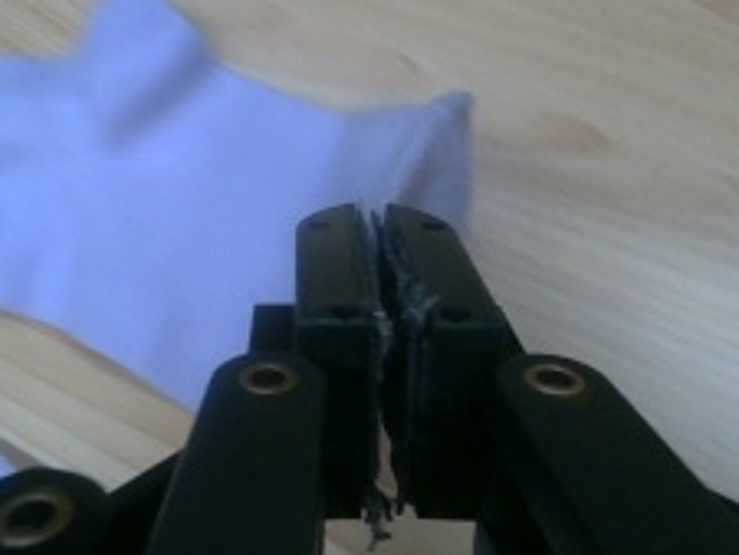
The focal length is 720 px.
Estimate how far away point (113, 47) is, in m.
0.201
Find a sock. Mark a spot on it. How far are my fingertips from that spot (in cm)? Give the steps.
Where the fingertips would meet: pixel (354, 277), depth ~ 11.2 cm
Sock: pixel (113, 175), depth ~ 18.8 cm
Ahead = object depth - fingertip depth = 18.8 - 11.2 = 7.6 cm
Right of the fingertips ~ -5.7 cm
Down from the fingertips ~ -2.2 cm
Total distance = sqrt(ahead**2 + right**2 + down**2) = sqrt(7.6**2 + (-5.7)**2 + (-2.2)**2) = 9.8 cm
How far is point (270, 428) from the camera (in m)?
0.064
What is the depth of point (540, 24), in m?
0.190
